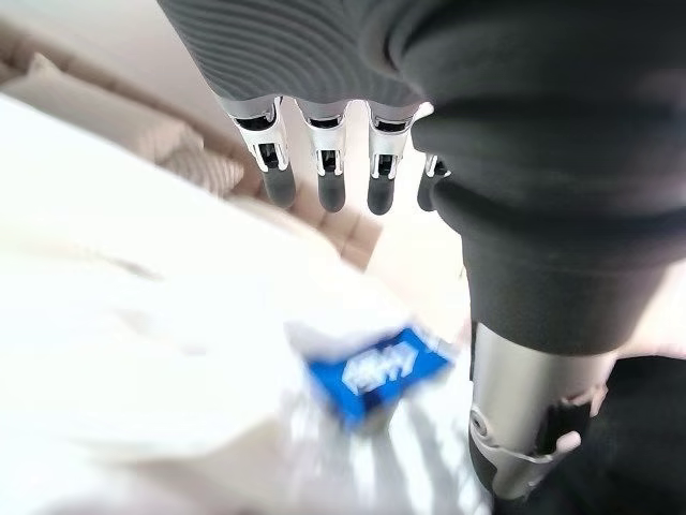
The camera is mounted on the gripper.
Is pixel (324, 96) less than 0.03 metres out from the lens? True or false?
Answer: false
Need the farther of pixel (311, 89) and pixel (368, 464) from the camera. Reply in plain English.
Answer: Pixel (368, 464), I'd say.
the depth at pixel (15, 453)? Reply in plain English.
Answer: 0.087 metres, roughly.
